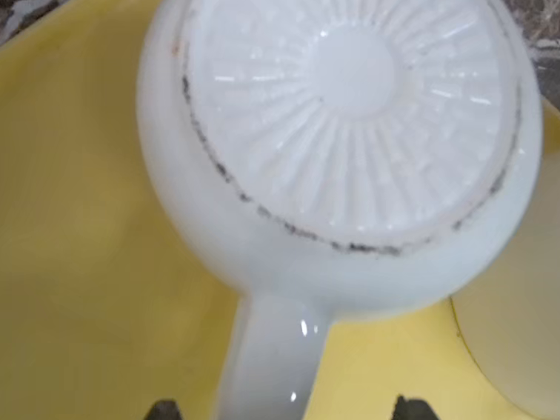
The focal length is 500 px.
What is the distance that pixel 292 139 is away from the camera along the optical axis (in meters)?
0.10

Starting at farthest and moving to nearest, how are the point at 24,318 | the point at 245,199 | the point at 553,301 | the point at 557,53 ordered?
the point at 557,53 > the point at 24,318 > the point at 553,301 > the point at 245,199

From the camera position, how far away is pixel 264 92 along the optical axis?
98 millimetres

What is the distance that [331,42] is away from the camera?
0.10 m

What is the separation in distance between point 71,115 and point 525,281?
159 millimetres

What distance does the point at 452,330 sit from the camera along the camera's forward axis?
7.23 inches

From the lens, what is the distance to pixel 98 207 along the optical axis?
6.92 inches

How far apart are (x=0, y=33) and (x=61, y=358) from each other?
116 mm

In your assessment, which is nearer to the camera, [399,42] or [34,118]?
[399,42]

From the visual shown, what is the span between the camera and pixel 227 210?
0.09m

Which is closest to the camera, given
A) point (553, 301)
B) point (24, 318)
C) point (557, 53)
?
point (553, 301)

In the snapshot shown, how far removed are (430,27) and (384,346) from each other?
109mm

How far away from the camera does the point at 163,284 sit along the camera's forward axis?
0.17 metres

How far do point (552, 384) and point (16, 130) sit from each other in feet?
0.62

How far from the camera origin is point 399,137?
99 millimetres

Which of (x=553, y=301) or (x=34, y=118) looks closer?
(x=553, y=301)

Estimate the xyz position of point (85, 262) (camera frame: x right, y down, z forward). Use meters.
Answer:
(-0.065, 0.015, 0.172)

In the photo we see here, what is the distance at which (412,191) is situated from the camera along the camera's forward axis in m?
0.10

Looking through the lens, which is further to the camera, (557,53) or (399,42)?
(557,53)

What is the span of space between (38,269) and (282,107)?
0.11 metres

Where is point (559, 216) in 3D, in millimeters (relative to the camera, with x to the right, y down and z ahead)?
(73, 1, 129)

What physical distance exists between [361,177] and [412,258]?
0.056 ft

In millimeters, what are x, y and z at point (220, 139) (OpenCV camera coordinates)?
(-11, -13, 93)
